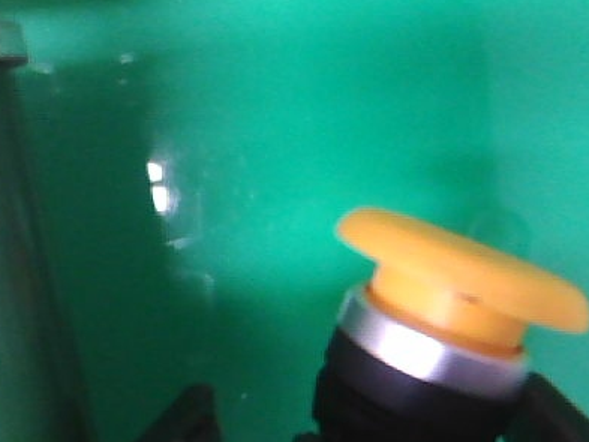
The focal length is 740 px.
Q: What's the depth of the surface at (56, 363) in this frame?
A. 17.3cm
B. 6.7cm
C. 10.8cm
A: C. 10.8cm
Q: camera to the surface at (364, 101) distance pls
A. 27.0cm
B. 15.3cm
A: B. 15.3cm
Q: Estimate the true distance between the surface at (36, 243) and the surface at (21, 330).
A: 1.2cm.
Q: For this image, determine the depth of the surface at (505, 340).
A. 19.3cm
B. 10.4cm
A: B. 10.4cm
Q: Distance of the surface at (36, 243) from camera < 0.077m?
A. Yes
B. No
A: B. No
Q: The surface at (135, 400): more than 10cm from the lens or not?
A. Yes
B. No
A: A. Yes
